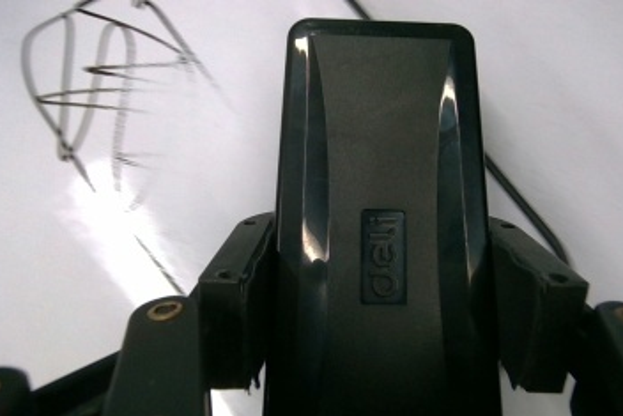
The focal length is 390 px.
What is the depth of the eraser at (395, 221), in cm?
7.8
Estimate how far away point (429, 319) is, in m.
0.07
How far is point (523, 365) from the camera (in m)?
0.07
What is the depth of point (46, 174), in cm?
12.2
